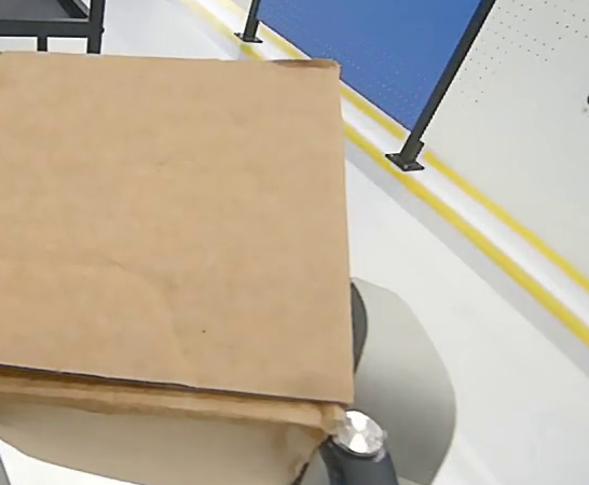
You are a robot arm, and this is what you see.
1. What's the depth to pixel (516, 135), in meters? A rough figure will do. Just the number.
1.78
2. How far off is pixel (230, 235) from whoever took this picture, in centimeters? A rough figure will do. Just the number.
10
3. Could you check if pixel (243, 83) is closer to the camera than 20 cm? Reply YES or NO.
YES
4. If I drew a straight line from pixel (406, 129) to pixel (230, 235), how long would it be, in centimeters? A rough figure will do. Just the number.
216
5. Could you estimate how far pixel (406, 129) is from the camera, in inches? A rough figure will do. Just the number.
86
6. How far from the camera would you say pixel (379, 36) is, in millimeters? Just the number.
2016
